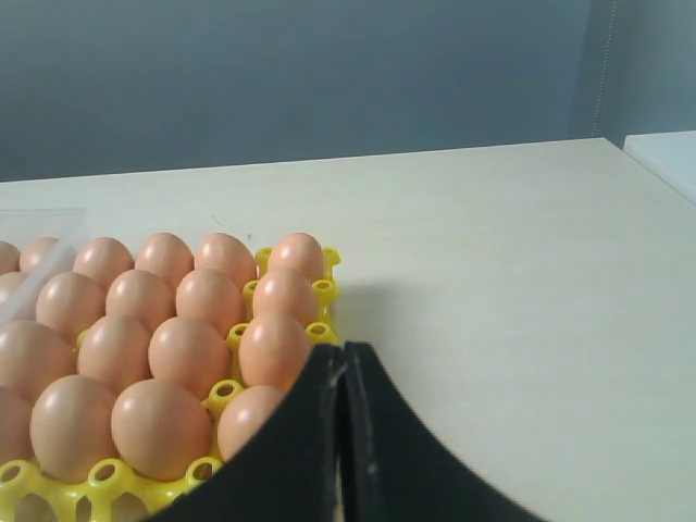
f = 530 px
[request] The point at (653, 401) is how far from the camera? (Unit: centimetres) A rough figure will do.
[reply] About 34 centimetres
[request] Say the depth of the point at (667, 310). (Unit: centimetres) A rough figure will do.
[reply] About 41 centimetres
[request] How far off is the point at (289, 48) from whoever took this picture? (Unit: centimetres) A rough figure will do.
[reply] About 81 centimetres
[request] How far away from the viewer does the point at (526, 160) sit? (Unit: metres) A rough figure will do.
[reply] About 0.65 metres
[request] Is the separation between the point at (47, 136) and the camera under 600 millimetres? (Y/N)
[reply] N
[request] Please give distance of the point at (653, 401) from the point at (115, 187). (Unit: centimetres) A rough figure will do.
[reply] About 58 centimetres
